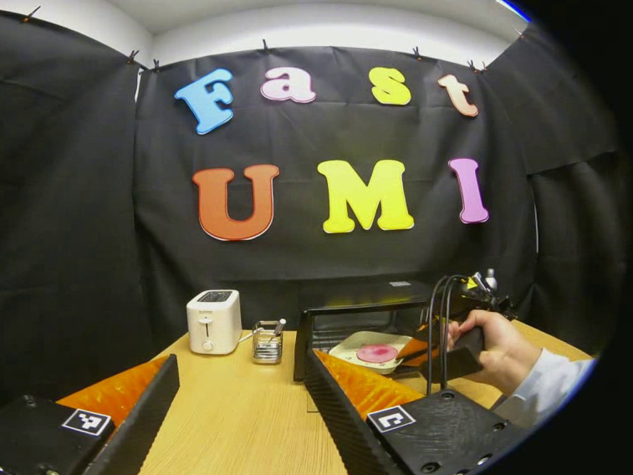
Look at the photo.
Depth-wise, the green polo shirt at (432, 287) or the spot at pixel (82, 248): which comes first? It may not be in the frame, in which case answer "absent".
absent
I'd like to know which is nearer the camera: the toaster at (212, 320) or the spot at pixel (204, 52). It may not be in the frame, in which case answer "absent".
the toaster at (212, 320)
